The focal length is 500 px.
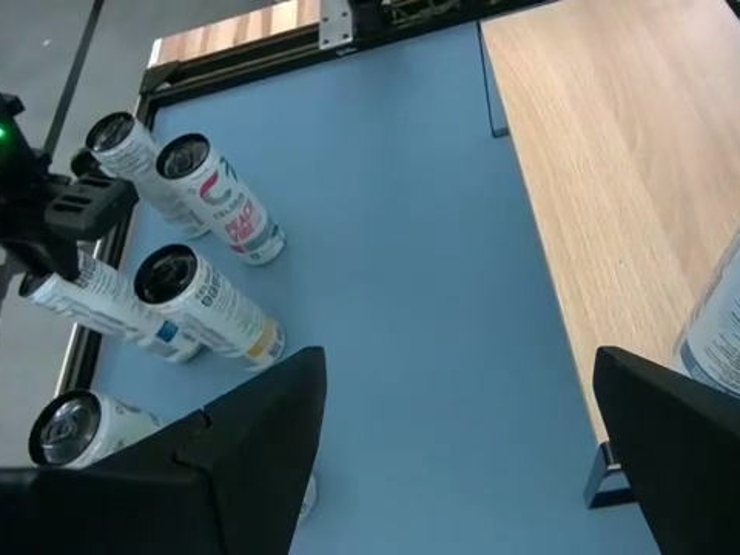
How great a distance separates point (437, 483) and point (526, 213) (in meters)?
0.307

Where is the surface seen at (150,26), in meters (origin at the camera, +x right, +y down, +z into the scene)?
(-1.038, -1.192, 2.473)

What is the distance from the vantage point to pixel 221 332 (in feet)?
1.496

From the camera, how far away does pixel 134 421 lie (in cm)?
40.2

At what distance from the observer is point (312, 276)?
1.949ft

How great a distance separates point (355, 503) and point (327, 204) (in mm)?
355

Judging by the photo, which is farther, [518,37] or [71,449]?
[518,37]

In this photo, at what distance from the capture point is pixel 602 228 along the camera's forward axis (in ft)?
1.143

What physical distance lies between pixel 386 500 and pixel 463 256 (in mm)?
263

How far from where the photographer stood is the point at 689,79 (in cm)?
39.5

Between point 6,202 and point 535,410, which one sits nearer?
point 6,202

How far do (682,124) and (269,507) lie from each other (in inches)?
16.77

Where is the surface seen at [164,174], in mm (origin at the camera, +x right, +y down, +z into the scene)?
(-188, -94, 477)

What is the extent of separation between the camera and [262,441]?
7.4cm

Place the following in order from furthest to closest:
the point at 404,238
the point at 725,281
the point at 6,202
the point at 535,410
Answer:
1. the point at 404,238
2. the point at 535,410
3. the point at 6,202
4. the point at 725,281

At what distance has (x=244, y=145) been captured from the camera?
0.744 meters

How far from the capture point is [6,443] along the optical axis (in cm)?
156.5

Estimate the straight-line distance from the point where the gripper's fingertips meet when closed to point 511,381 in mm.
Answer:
392

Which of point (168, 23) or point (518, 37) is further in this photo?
point (168, 23)

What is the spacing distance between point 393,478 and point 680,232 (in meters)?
0.320

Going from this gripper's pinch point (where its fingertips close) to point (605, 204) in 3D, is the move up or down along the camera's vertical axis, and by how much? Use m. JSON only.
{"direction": "up", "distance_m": 0.075}

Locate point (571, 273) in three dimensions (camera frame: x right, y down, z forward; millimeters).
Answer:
(141, -3, 338)

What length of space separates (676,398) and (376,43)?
79.8cm

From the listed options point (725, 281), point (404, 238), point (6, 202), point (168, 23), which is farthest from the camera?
point (168, 23)

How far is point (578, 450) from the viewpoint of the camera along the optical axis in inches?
16.68

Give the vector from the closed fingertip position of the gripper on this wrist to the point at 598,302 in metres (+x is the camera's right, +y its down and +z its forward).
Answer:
(0.134, -0.003, 0.215)

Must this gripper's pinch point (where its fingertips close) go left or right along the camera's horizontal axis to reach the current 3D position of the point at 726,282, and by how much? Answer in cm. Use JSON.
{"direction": "right", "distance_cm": 12.5}
